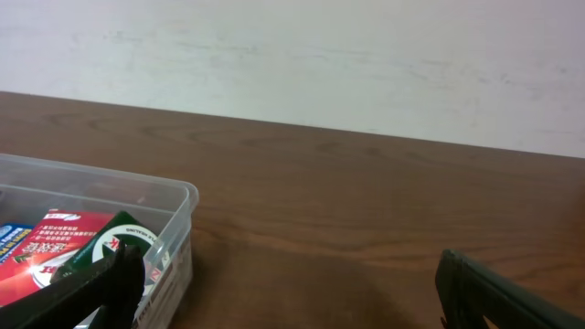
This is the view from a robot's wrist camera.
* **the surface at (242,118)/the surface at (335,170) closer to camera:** surface at (335,170)
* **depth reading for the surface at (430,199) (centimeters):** 42.4
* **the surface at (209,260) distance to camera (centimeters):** 30.7
